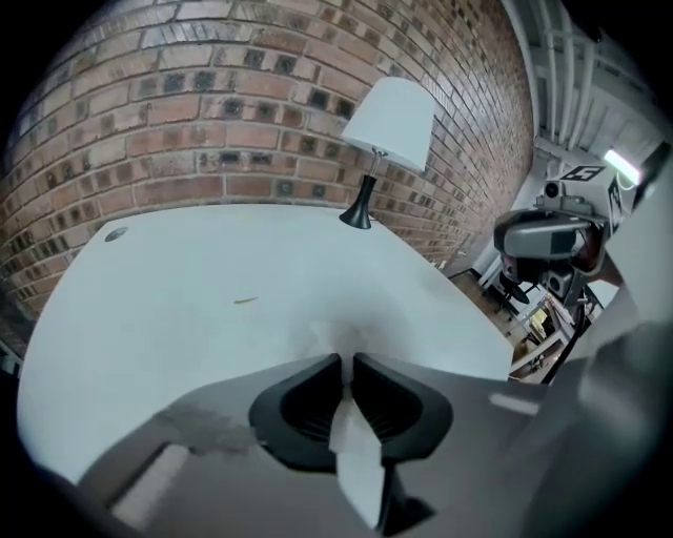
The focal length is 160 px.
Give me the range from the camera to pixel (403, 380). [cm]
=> Roughly 6.4 cm.
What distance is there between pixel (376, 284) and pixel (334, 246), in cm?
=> roughly 11.5 cm
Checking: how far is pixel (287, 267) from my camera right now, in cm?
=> Pixel (287, 267) sits about 22.6 cm away.
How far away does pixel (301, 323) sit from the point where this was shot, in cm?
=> The depth is 16.5 cm.
